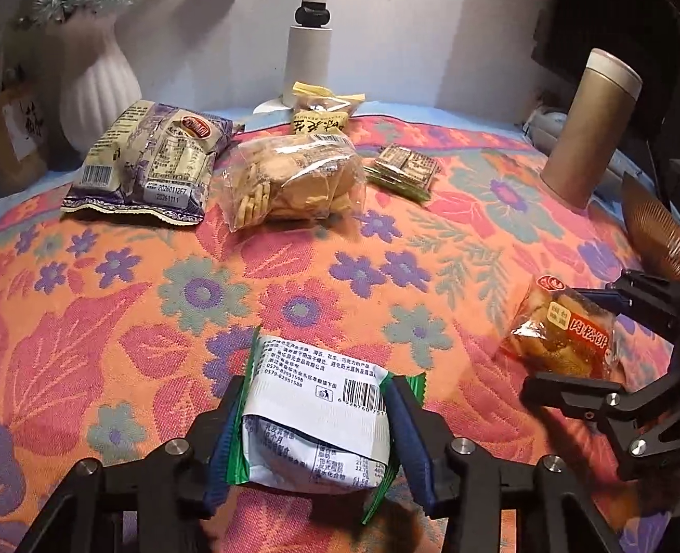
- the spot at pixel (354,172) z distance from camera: 19.7 cm
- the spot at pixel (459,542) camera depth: 4.2 cm
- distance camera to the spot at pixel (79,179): 16.6 cm
